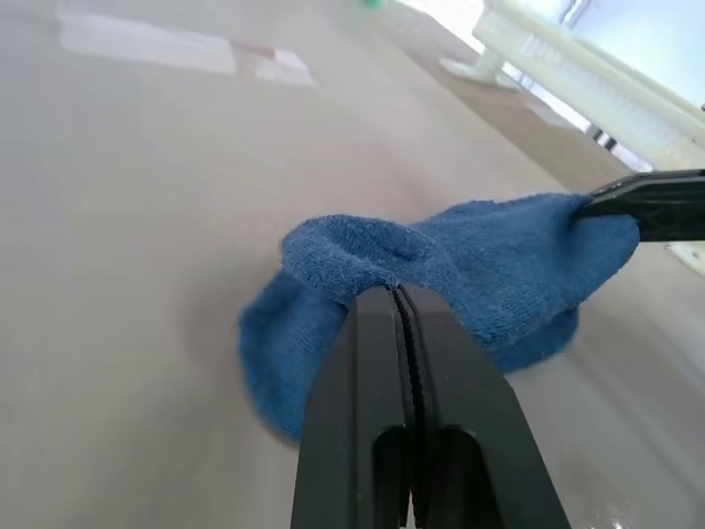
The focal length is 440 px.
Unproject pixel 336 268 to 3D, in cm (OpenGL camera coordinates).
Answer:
(-0.4, 0.0, -10.6)

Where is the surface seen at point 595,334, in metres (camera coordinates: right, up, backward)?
(0.131, -0.036, -0.232)

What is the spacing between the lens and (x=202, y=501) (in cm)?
10.4

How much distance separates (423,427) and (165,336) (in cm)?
9.5

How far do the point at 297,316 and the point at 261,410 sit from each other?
0.029 meters

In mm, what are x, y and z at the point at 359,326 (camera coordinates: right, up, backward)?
(1, -10, -76)

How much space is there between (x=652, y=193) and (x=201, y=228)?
188 mm

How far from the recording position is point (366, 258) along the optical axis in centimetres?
12.2

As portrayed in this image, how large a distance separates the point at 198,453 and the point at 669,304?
327mm

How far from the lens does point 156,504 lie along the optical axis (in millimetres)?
100

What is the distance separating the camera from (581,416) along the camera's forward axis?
0.596 feet

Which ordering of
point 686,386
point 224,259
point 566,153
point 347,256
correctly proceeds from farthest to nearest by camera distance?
point 566,153, point 686,386, point 224,259, point 347,256

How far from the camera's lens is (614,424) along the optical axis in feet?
0.611

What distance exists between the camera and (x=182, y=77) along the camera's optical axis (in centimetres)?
25.4

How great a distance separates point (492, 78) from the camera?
569mm

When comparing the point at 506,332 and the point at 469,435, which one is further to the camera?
the point at 506,332

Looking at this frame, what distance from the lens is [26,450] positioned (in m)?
0.098

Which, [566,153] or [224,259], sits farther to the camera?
[566,153]

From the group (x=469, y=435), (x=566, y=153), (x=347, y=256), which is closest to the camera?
(x=469, y=435)

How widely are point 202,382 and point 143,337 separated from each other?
0.022 m

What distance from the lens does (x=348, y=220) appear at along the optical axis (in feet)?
0.410

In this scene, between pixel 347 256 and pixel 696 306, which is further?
pixel 696 306

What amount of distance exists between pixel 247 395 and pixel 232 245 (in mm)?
64
